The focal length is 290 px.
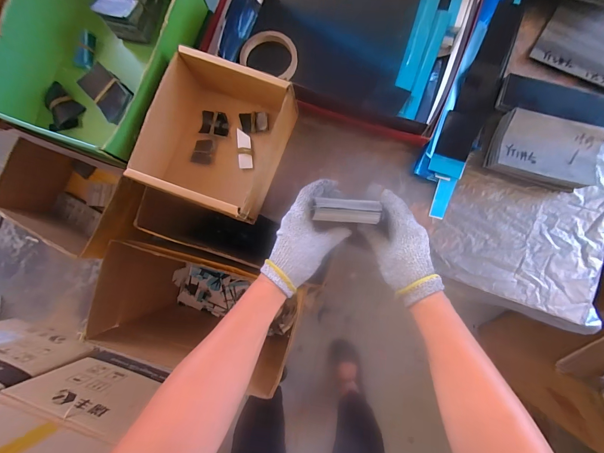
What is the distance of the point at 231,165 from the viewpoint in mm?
482

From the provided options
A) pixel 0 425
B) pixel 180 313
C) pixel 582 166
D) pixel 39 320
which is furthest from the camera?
pixel 39 320

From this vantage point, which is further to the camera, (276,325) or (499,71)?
(276,325)

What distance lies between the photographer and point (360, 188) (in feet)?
1.535

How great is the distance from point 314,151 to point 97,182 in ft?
2.568

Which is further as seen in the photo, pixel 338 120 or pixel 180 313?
pixel 180 313

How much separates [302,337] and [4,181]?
110.3 centimetres

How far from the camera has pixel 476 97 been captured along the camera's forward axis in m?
0.450

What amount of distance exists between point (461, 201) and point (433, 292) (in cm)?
18.6

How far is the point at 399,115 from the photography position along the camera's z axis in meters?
0.450

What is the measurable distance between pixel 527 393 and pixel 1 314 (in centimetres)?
220.2

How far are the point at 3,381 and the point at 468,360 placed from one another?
1.302 meters

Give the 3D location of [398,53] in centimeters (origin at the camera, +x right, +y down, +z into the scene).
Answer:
(15.1, -27.1, 46.2)

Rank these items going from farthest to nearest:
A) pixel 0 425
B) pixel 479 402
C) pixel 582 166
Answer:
pixel 0 425, pixel 582 166, pixel 479 402

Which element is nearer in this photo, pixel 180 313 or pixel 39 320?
pixel 180 313

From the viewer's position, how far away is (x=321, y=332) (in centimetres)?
121.3

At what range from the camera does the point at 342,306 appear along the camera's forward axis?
46.74 inches

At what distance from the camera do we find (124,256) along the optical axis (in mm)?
829

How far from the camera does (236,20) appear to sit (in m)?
0.469

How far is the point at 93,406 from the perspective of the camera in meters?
0.914

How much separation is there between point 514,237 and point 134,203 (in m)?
0.845

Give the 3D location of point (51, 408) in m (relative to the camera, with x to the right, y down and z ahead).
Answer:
(-0.744, 0.543, 0.875)

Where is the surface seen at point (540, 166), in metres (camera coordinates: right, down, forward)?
(0.336, -0.084, 0.416)
